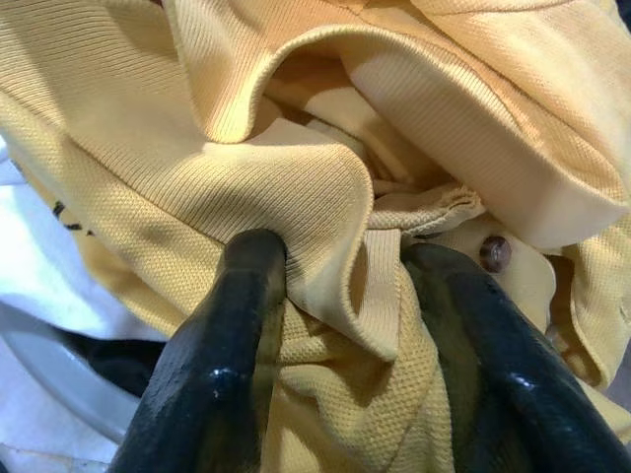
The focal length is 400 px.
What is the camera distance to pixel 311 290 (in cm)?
8.8

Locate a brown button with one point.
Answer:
[493,252]

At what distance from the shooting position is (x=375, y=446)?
0.254 feet

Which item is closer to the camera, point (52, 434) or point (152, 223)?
point (152, 223)

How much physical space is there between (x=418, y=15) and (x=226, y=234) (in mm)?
68

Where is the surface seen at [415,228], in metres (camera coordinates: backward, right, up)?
(-0.097, 0.023, 0.003)

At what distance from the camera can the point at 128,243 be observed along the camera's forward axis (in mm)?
107

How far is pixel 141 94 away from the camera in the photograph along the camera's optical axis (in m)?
0.107

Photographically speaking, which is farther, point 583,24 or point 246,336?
point 583,24

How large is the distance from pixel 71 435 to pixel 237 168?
75.0 centimetres

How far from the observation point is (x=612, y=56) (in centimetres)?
9.4

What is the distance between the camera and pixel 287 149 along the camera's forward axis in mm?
97

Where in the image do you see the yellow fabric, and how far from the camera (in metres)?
(335,211), 0.094 metres

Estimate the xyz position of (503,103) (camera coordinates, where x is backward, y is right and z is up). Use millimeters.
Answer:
(-87, 40, 30)

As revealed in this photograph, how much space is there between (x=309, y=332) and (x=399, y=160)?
0.157 feet

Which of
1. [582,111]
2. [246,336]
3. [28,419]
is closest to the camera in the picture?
[246,336]

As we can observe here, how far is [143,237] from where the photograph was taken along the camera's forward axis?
4.23 inches

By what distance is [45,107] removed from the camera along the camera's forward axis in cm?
10.8

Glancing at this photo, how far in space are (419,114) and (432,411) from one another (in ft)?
0.208
